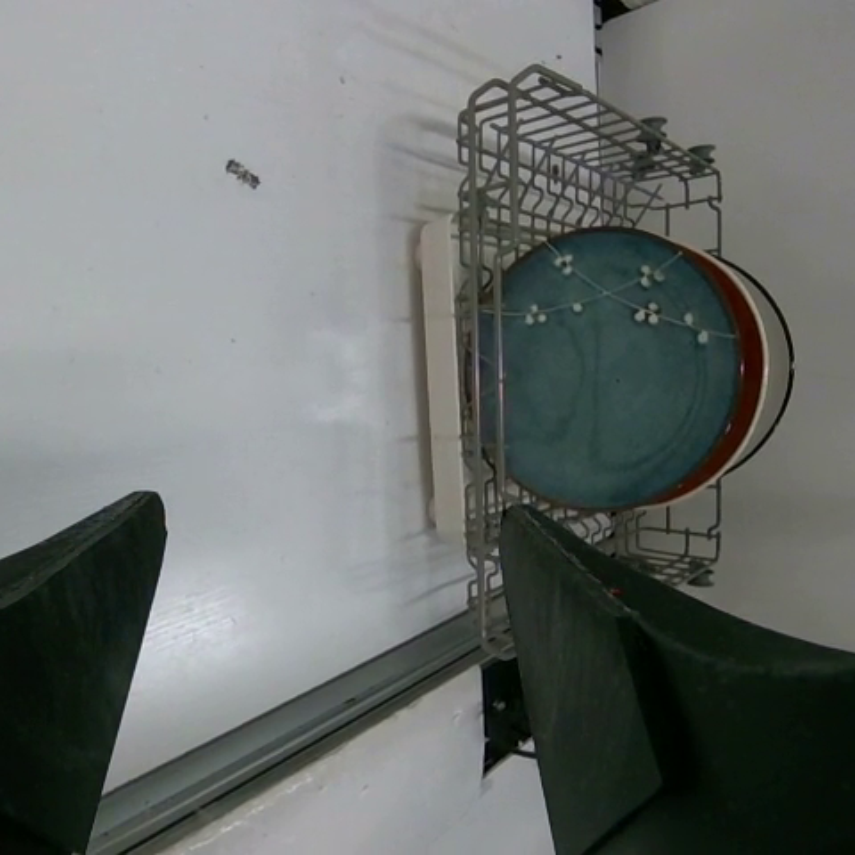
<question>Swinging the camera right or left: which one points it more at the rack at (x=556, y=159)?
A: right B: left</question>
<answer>A</answer>
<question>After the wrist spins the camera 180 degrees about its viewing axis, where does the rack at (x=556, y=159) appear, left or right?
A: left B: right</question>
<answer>A</answer>
